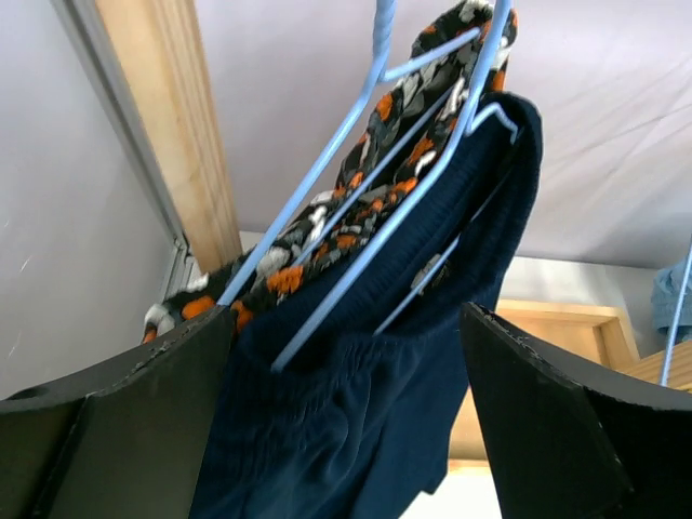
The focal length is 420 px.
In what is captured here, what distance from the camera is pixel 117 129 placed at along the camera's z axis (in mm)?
458

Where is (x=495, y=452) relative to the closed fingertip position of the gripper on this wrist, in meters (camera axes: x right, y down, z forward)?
(0.042, 0.035, -0.033)

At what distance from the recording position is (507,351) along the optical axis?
0.11 metres

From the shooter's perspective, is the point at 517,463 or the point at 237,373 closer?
the point at 517,463

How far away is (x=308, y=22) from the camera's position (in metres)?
0.39

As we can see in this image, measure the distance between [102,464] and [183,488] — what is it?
41 mm

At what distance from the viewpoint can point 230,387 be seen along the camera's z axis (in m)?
0.17

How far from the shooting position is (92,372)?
89 millimetres

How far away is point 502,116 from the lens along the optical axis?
26.5 cm

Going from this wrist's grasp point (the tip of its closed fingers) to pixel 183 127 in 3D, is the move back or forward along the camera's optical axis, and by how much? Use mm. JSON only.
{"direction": "forward", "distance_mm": 31}

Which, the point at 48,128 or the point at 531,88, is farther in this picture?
the point at 531,88

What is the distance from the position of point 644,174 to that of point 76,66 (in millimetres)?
663

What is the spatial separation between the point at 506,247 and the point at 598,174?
382 millimetres

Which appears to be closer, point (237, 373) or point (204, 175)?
point (237, 373)

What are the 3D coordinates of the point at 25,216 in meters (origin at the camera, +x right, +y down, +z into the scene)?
(-0.249, -0.035, 0.320)

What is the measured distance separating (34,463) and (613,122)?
58.2 centimetres

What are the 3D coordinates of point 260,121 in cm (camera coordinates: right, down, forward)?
(-10.7, -16.8, 50.3)

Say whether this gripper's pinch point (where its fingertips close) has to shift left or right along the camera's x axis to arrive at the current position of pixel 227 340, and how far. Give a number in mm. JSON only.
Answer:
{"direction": "left", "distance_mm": 40}

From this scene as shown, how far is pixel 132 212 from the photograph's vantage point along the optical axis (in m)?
0.53

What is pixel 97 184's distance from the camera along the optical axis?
433mm

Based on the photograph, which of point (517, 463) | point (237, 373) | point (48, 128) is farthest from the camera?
point (48, 128)

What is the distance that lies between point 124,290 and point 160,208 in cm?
14.6

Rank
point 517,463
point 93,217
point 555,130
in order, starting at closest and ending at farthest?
point 517,463 < point 93,217 < point 555,130

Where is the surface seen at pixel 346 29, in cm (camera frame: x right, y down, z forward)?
(-0.3, -22.1, 39.9)

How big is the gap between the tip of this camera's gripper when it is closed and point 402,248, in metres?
0.13

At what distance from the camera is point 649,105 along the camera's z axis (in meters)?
0.46

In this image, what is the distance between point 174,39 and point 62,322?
1.115 ft
